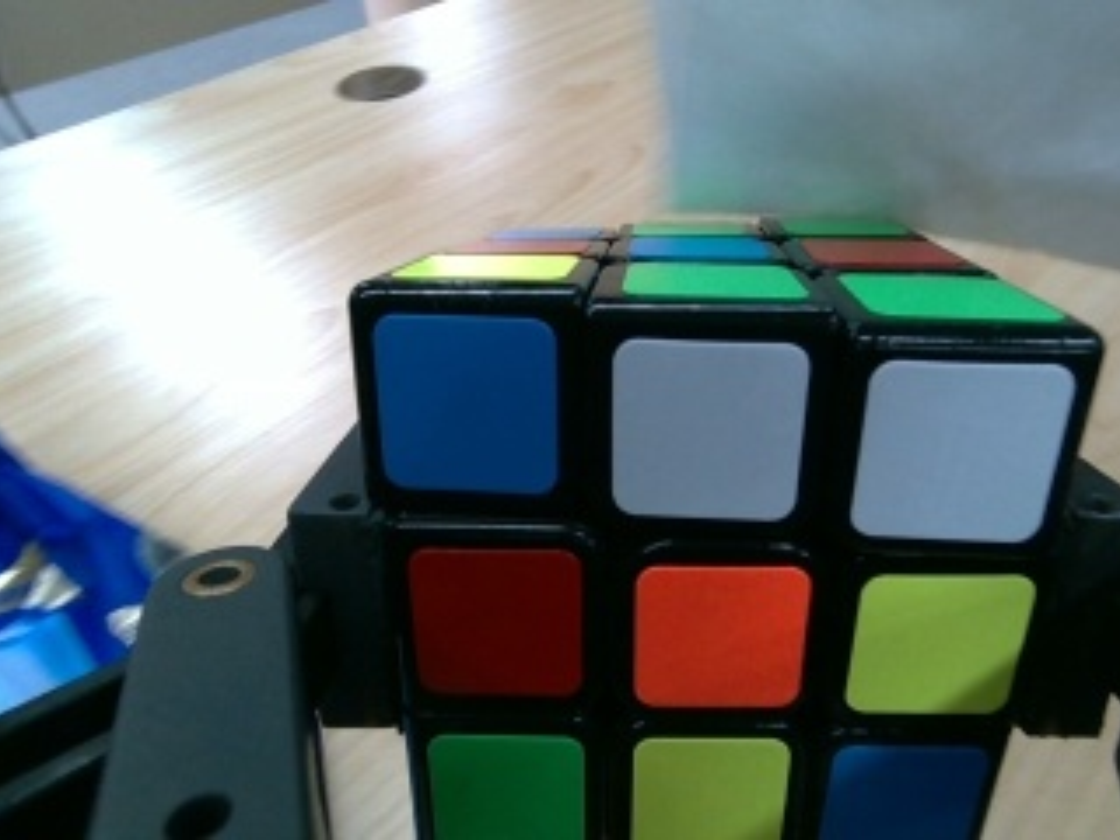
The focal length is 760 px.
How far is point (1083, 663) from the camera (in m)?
0.07
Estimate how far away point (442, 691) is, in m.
0.07
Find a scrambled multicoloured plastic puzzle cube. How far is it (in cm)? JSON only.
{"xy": [719, 509], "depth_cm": 6.9}
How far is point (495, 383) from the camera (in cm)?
6.7
